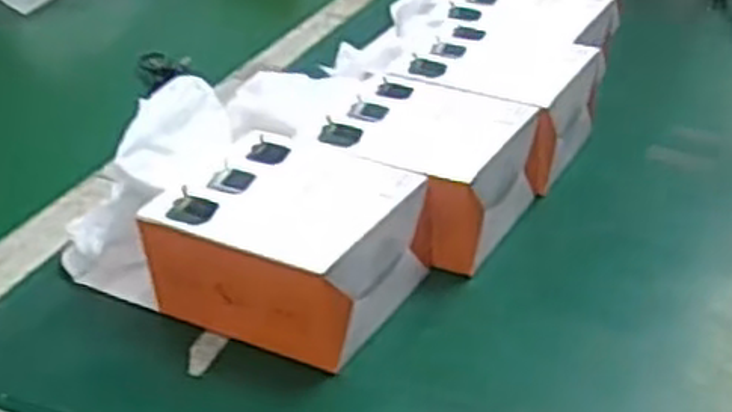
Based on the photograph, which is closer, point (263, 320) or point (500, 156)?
point (263, 320)

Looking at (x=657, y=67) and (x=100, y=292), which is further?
(x=657, y=67)

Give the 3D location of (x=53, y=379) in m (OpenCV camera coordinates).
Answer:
(-0.151, 0.086, 0.486)

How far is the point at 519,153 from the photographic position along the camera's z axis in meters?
0.56

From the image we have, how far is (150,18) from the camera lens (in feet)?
3.25

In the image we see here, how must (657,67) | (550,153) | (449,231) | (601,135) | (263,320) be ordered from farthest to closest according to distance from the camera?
(657,67)
(601,135)
(550,153)
(449,231)
(263,320)

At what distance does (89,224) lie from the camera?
54.3cm

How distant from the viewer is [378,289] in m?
0.49

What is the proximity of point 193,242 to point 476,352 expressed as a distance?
0.491 ft

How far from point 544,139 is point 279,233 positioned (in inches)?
7.79

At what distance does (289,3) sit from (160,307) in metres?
0.60

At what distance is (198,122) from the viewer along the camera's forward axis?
21.35 inches

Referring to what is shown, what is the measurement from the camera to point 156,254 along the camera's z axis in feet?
1.64

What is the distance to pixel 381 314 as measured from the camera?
49.9cm

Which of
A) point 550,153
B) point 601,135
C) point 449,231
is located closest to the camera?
point 449,231

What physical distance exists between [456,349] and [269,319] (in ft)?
0.31

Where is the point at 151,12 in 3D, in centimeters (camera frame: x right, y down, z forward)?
(-20.5, -18.6, 99.0)

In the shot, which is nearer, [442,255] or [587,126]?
[442,255]

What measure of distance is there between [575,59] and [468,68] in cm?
7.3

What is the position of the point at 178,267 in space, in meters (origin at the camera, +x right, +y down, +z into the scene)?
(-0.092, 0.032, 0.494)

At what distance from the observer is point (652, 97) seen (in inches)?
29.21

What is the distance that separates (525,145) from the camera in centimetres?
56.6

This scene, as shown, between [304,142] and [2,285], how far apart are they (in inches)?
7.20
